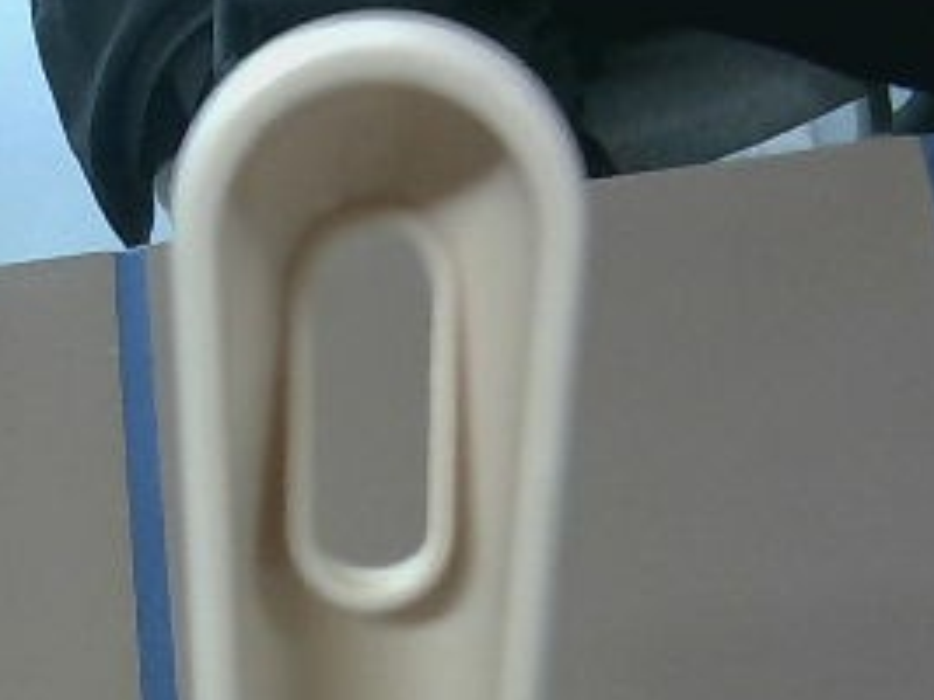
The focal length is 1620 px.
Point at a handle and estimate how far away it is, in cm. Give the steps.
Location: (365, 691)
Opposite edges: (190, 668), (540, 668)
Span in pixels = 540 − 190 = 350 px
Actual span ≈ 3.0 cm
Depth = focal length × actual span / span in pixels = 1620 × 3.0 / 350 = 13.9 cm
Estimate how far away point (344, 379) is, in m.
0.448
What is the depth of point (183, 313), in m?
0.130
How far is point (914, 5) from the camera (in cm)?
86.6
